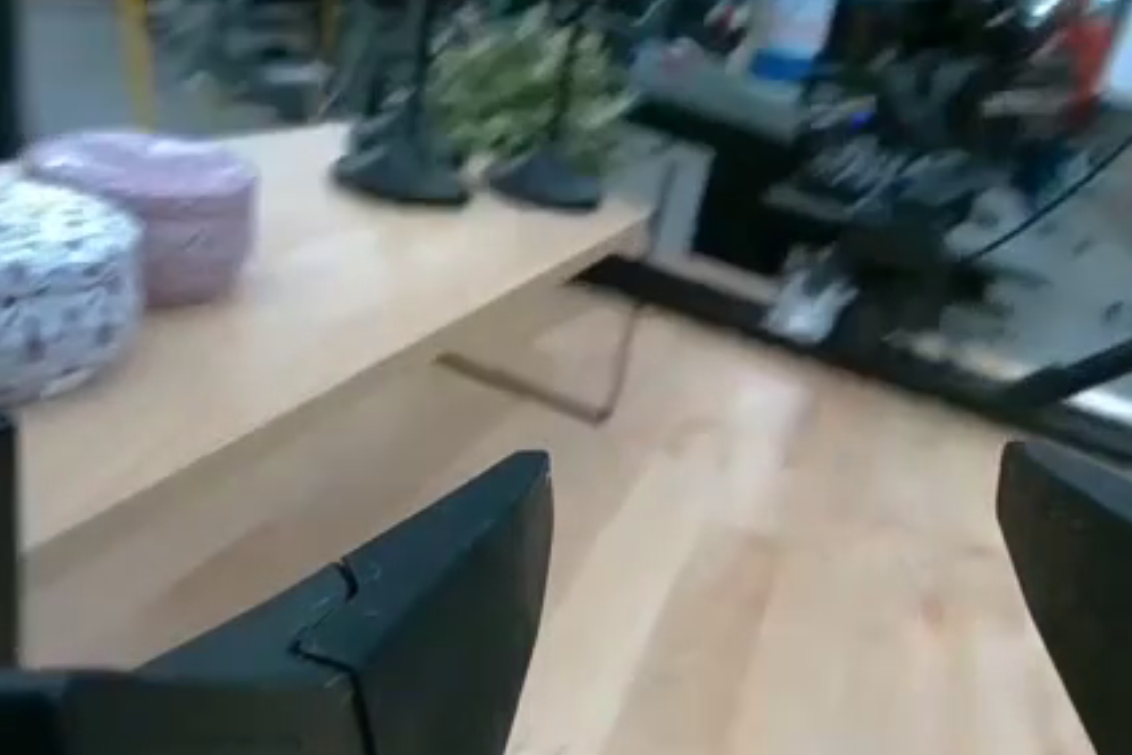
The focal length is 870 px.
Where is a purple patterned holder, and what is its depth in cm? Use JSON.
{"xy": [185, 186], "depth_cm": 25.4}
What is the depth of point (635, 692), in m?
0.367
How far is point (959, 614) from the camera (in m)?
0.475
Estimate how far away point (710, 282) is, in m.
0.850
